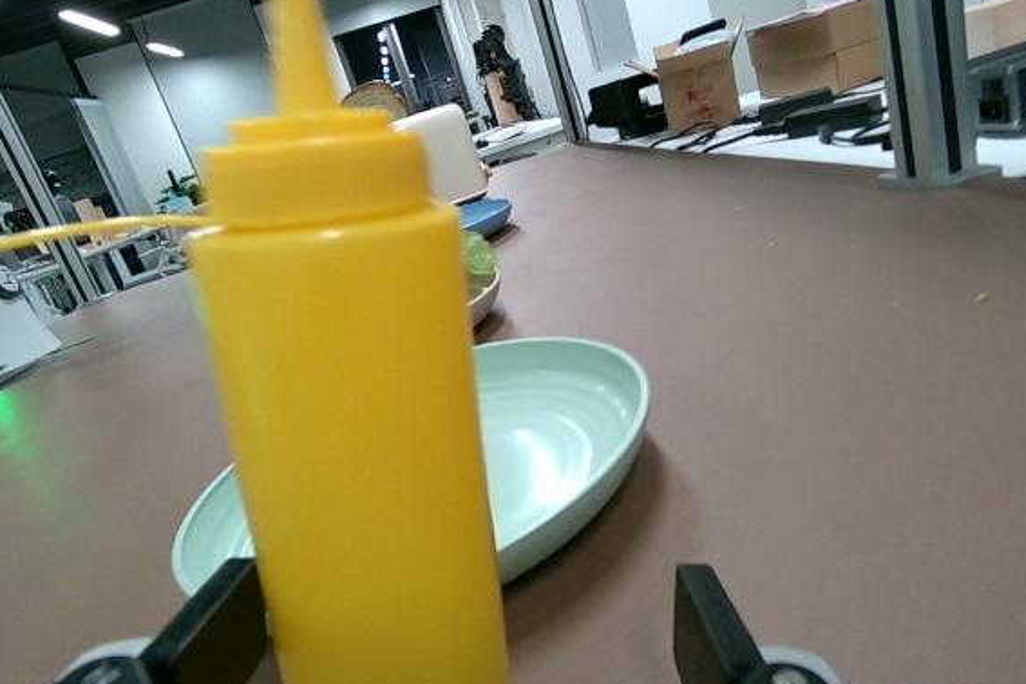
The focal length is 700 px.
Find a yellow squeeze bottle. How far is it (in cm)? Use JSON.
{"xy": [330, 274], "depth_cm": 9.4}
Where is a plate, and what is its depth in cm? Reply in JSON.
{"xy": [563, 402], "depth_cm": 32.9}
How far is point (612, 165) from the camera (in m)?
1.135
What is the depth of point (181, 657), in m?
0.114
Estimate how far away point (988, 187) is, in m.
0.464
